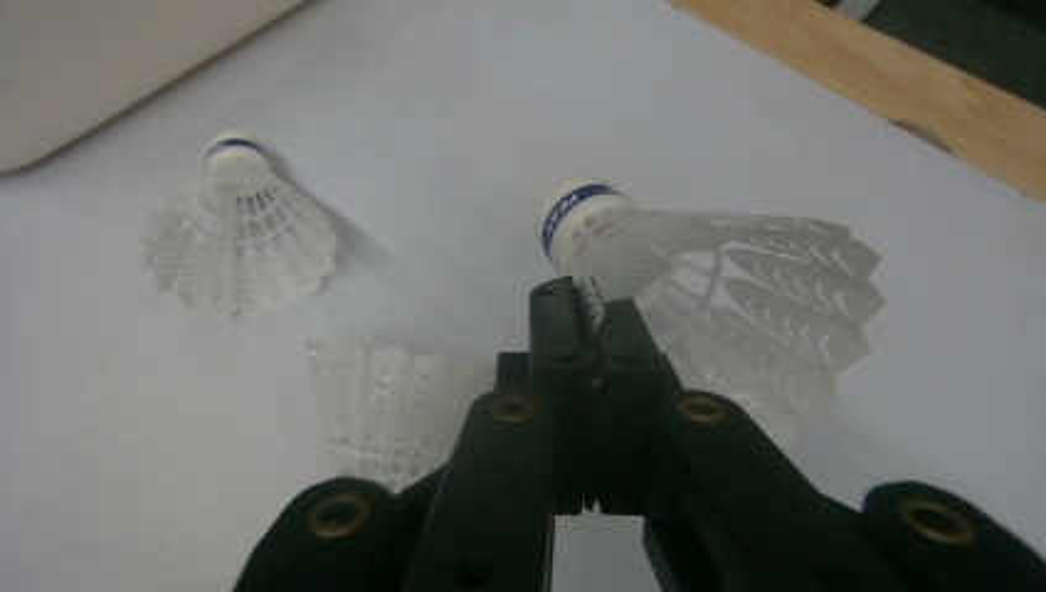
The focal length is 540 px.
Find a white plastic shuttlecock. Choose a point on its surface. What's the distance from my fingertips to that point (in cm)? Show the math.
Where the fingertips would meet: pixel (564, 326), depth ≈ 11.2 cm
White plastic shuttlecock: pixel (240, 240), depth ≈ 22.8 cm
Forward = object depth - fingertip depth = 22.8 - 11.2 = 11.6 cm
Right of the fingertips ≈ -12.9 cm
Down from the fingertips ≈ -3.0 cm
Total distance = √(forward² + right² + down²) = √(11.6² + (-12.9)² + (-3.0)²) = 17.6 cm
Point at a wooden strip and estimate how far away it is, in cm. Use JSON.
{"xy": [946, 104], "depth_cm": 31.6}
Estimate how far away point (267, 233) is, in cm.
23.2
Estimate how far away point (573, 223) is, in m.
0.129
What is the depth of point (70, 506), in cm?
18.5
